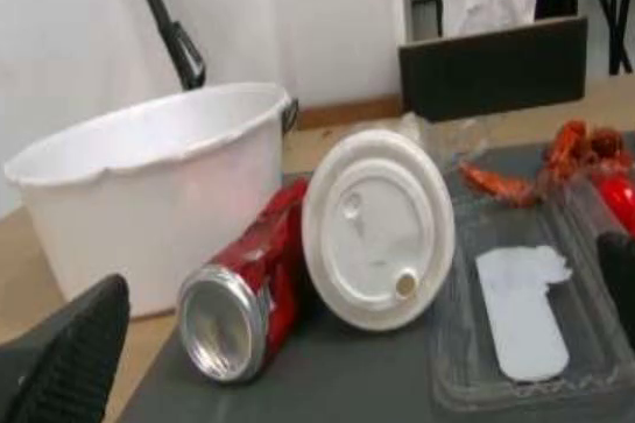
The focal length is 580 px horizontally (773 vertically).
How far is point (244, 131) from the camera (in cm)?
39.6
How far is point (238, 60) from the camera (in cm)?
87.8
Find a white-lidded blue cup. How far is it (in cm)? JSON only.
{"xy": [378, 228], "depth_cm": 33.0}
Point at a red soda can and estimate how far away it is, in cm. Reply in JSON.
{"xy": [248, 288], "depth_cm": 31.2}
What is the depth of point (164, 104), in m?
0.573
